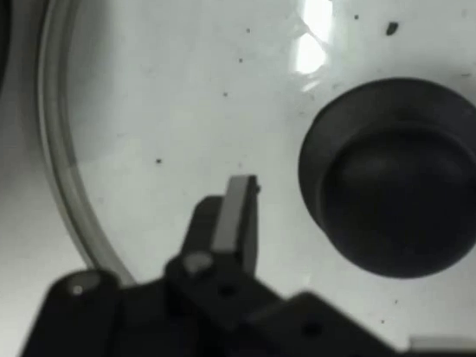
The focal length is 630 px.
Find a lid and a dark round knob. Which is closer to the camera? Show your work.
Lid: at (444, 16), depth ≈ 20.9 cm
Dark round knob: at (398, 150), depth ≈ 18.1 cm
Depths: 18.1 < 20.9
Answer: dark round knob
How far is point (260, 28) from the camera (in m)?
0.216
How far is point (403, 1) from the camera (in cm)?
20.9
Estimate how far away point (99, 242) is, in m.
0.252
